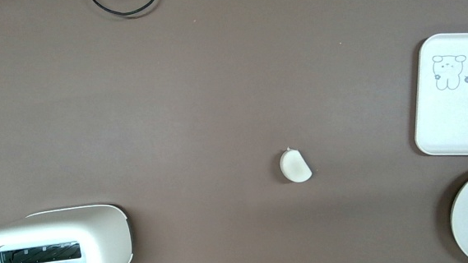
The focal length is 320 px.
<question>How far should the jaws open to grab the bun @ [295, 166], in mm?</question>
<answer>47</answer>
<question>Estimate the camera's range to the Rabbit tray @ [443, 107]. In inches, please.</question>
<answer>23.3</answer>
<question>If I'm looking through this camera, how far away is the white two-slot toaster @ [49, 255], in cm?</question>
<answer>53.3</answer>
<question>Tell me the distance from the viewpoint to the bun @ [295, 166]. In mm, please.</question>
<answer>580</answer>
